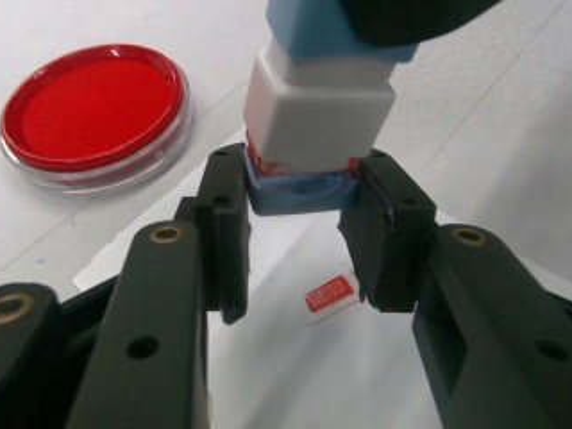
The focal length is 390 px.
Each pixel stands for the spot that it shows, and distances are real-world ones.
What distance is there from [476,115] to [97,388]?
175mm

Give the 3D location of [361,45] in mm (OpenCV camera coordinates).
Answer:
(13, -30, 69)

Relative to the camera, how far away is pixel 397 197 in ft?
0.27

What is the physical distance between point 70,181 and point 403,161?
130 mm

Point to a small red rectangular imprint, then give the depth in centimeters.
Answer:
[329,294], 12.6 centimeters

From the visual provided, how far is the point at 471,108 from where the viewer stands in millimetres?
172

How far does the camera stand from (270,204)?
0.09 meters

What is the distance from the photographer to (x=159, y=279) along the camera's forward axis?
6.3cm

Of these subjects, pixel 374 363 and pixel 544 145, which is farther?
pixel 544 145

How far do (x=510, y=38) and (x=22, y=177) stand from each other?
0.24 metres

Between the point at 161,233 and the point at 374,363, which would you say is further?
the point at 374,363

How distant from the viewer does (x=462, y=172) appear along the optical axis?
0.500 ft

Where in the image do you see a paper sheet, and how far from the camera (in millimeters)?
(285, 356), 115 millimeters

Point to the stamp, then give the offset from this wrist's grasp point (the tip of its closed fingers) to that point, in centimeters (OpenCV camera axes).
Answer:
(319, 115), offset (0.6, -1.6, -2.9)

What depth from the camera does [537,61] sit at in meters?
0.19

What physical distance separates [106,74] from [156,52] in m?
0.03

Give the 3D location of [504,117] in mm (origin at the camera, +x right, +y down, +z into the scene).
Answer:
(93, -42, 169)

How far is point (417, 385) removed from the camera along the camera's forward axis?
110 mm

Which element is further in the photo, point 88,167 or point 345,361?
point 88,167

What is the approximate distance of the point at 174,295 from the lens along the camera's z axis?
0.195ft
